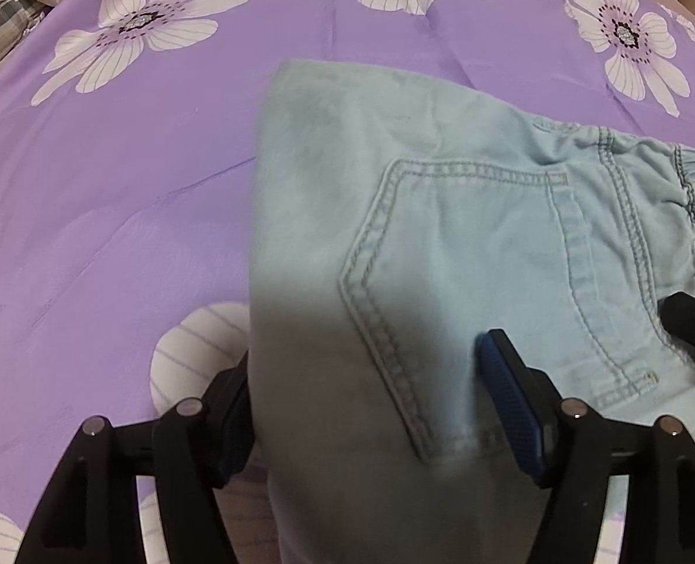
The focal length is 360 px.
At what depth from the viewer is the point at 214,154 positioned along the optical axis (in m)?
0.172

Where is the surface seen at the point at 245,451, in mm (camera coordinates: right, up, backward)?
(-28, -46, -87)

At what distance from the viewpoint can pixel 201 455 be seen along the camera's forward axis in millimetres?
69

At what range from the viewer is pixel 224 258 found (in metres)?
0.146

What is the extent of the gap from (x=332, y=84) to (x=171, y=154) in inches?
4.15

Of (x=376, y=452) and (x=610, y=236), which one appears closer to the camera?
(x=376, y=452)

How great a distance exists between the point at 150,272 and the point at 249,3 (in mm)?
294

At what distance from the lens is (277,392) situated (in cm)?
9.0

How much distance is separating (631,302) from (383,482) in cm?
12.5

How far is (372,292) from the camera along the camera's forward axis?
0.321 feet

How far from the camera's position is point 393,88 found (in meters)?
0.124

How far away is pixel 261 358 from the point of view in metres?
0.094

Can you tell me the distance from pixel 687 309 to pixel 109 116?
34.9 cm

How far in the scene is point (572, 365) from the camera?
109mm

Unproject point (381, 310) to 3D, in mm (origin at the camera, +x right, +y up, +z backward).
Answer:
(9, -8, -97)

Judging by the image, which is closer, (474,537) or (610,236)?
(474,537)

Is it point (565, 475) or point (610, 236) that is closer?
point (565, 475)
